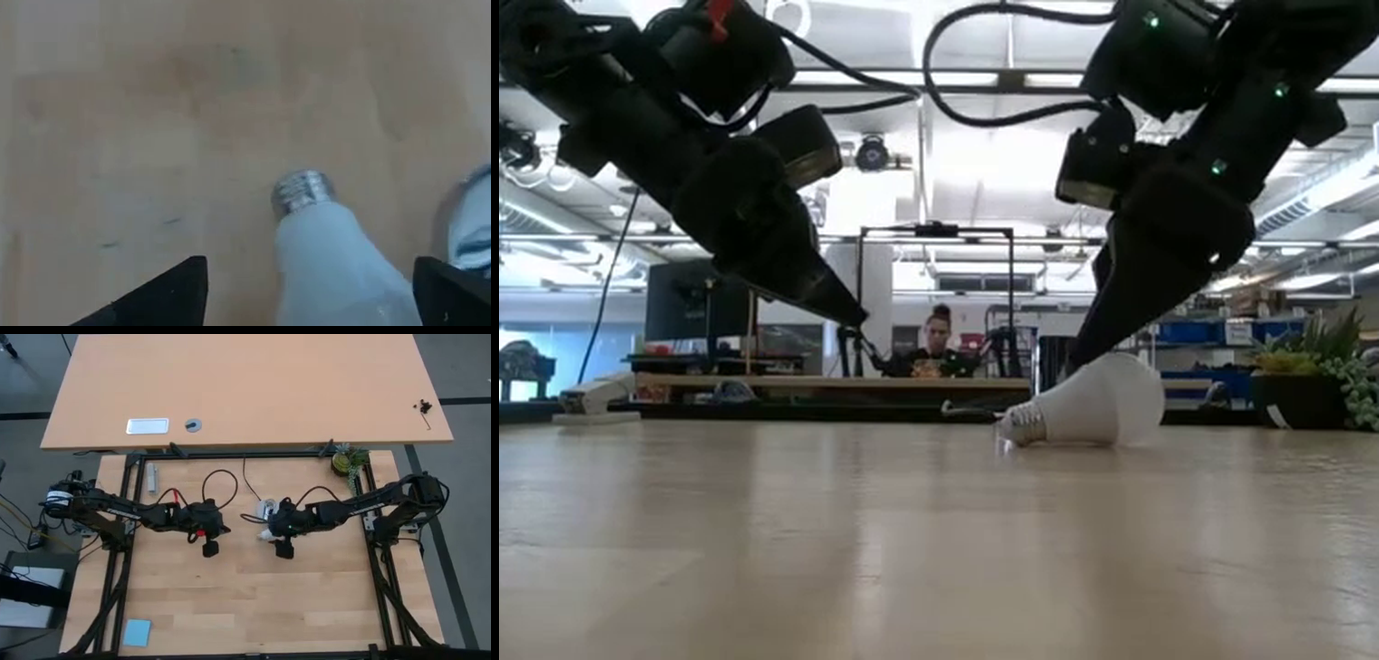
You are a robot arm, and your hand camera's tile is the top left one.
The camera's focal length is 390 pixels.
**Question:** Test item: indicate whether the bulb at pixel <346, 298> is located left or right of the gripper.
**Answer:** Right for the bulb at pixel <346, 298>.

